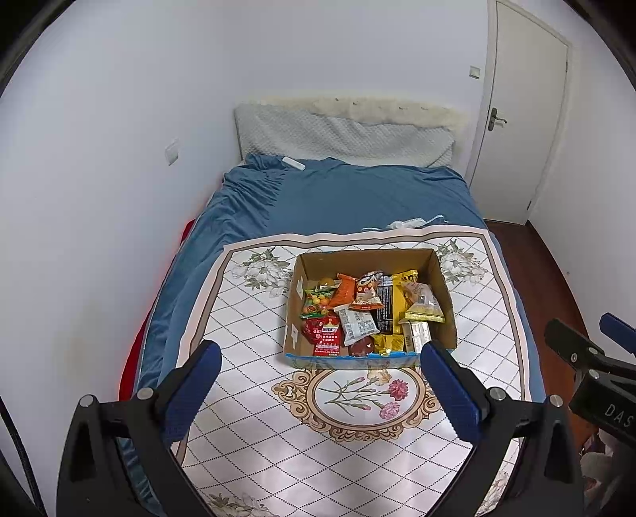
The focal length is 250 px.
Prompt: Let me know the depth of the floral patterned cloth at (278, 438). Use millimetres. Roughly is fine. Digits only.
Response: 392

Prompt: Find out if the yellow header at (423, 306) is farther than 200 mm from the camera
Yes or no?
Response: yes

Prompt: depth of the spot at (185, 253)
Use millimetres. Roughly is fine. Digits only.
Response: 932

Prompt: Could you estimate how far the bed at (338, 199) is from the camera? Use millimetres. Roughly is fine. Digits only.
Response: 1214

Prompt: Range to the spot at (198, 276)? Use millimetres. Roughly is fine. Digits only.
Response: 654

